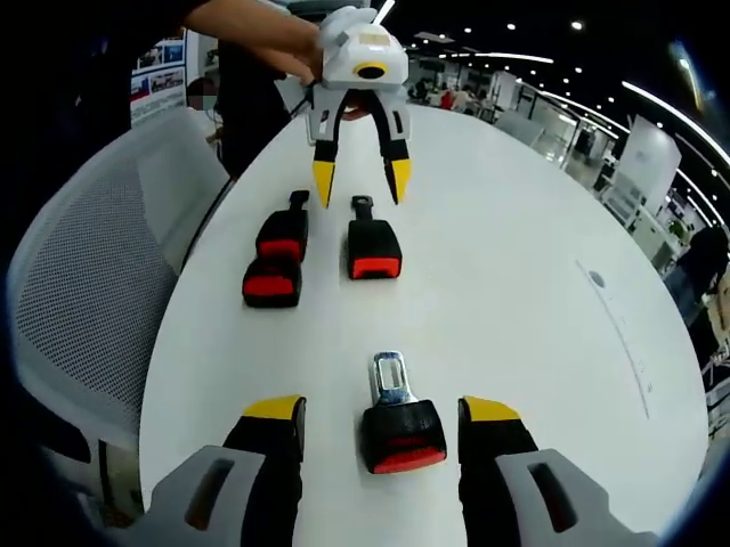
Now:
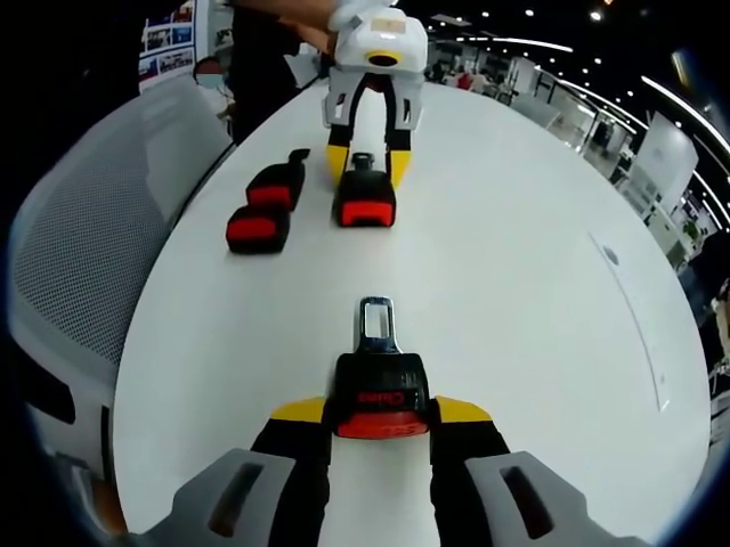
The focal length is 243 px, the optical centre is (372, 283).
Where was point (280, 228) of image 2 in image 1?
[295, 285]
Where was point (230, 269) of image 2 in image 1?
[247, 322]
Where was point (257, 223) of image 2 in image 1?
[273, 281]
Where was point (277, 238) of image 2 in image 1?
[294, 295]
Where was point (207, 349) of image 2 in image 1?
[235, 403]
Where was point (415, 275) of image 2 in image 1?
[422, 324]
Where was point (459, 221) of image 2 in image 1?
[457, 265]
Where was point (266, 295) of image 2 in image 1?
[287, 350]
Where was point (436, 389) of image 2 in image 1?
[447, 424]
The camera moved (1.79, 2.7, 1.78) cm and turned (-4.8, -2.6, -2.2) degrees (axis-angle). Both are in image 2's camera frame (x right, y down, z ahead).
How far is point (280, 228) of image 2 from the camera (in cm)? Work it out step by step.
In image 1: (295, 285)
Lens distortion: too large to triangulate
Depth by eye ~ 18.0 cm
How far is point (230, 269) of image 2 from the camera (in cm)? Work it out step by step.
In image 1: (247, 322)
Lens distortion: too large to triangulate
Depth by eye ~ 18.0 cm
